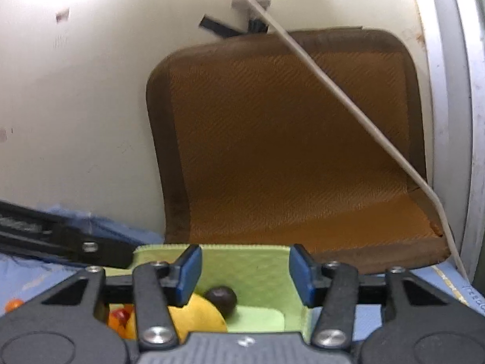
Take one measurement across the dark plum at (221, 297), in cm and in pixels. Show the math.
Real span ≈ 2.7 cm
Endpoints: (211, 287), (234, 310)
Span in the image = √((234 - 211)² + (310 - 287)²) = 33 px
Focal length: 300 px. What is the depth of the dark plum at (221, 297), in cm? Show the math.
Distance from the camera = focal length · real span / span in the image = 300 · 2.7 / 33 = 24.5 cm
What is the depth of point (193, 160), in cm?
39.6
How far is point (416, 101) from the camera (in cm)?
36.5
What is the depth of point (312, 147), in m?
0.380
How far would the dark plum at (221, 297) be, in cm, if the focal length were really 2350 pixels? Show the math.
Distance from the camera = focal length · real span / span in the image = 2350 · 2.7 / 33 = 192.3 cm
